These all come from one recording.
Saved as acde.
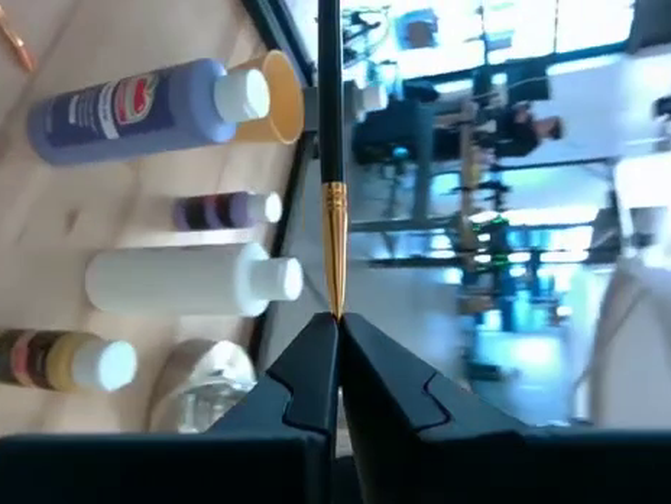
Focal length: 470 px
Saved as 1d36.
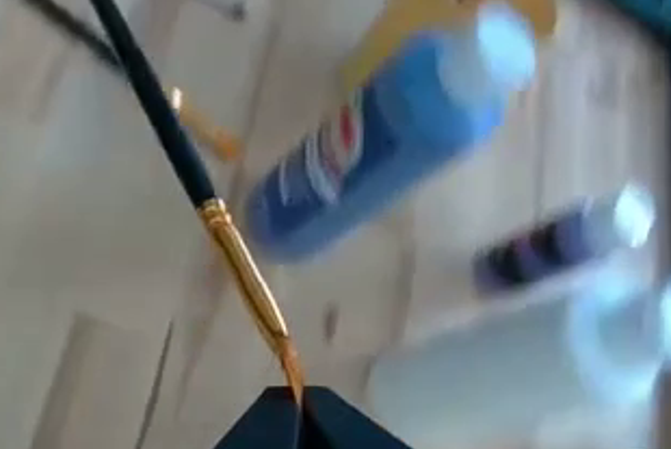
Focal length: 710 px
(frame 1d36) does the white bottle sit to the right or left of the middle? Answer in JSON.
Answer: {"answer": "right"}
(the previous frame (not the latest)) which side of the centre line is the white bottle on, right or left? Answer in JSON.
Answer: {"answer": "left"}
